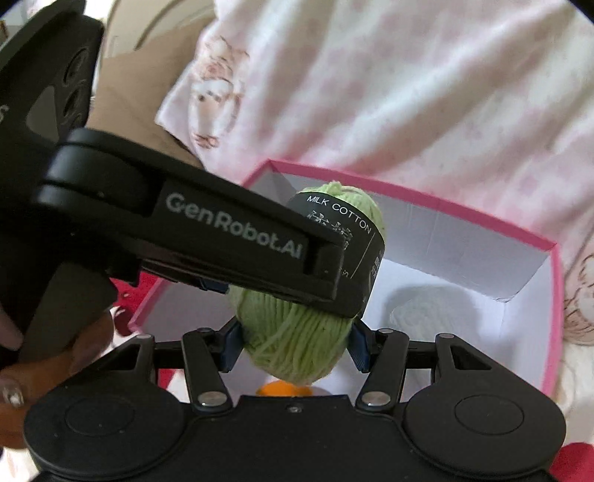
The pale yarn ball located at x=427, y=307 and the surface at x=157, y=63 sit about 0.475 m from each other.
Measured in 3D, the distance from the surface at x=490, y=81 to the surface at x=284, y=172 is 0.199 m.
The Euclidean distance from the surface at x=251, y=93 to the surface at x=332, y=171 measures 0.109 m.
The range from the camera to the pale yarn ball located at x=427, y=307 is 0.245 m.
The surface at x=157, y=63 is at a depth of 0.298 m.
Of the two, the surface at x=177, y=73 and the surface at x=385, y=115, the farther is the surface at x=177, y=73.
